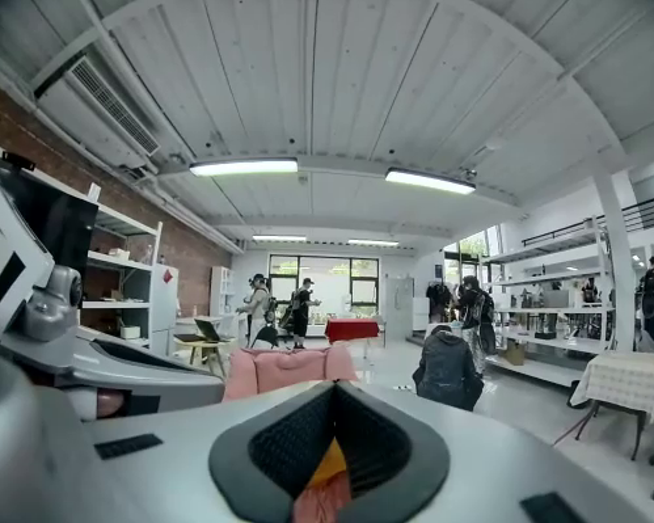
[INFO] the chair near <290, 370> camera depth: 0.9m
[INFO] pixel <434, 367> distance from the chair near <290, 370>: 1.2m
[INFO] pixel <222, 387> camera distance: 0.1m
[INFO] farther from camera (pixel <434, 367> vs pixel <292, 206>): pixel <292, 206>
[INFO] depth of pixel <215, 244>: 4.8m
